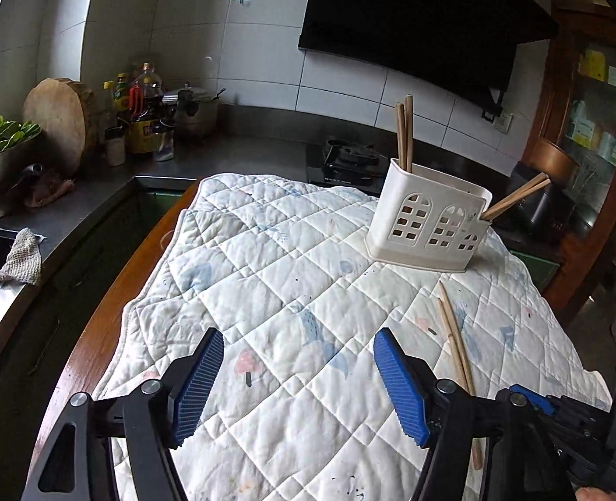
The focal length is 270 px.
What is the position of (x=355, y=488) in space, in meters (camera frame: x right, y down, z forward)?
(0.039, 0.183, 0.146)

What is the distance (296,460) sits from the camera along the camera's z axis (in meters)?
0.162

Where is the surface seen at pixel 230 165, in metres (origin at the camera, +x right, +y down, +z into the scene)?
(-0.208, -0.231, 0.686)

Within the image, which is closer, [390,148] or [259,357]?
[259,357]

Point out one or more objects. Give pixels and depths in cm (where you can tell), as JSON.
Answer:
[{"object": "round wooden chopping board", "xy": [62, 119]}, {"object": "loose chopsticks", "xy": [454, 339], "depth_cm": 29.0}, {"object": "holder", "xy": [427, 218], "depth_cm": 35.6}]

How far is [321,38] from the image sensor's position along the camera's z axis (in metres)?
0.757

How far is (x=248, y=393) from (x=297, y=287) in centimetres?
14.7

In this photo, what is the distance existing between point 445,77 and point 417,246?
900mm

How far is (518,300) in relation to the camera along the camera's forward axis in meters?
0.394

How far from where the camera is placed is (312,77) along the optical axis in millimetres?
905

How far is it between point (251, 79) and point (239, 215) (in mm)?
779

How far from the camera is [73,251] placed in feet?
1.200

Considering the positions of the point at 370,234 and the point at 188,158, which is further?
the point at 188,158

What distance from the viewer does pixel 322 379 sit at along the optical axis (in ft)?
0.753

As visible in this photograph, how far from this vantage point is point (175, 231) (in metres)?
0.363

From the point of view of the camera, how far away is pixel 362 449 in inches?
6.94

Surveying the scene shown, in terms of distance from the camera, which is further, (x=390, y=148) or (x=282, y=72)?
(x=390, y=148)

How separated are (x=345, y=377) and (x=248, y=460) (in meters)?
0.119
